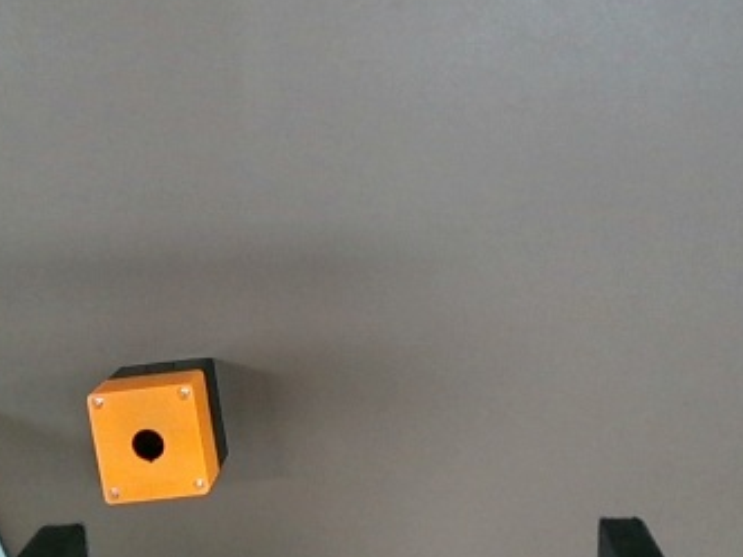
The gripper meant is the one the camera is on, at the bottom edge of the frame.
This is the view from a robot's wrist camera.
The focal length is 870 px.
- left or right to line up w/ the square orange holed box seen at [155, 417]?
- left
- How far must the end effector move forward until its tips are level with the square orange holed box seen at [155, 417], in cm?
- 39.9 cm
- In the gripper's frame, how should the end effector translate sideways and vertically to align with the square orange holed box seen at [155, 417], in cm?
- 14.8 cm to the left and 11.9 cm down
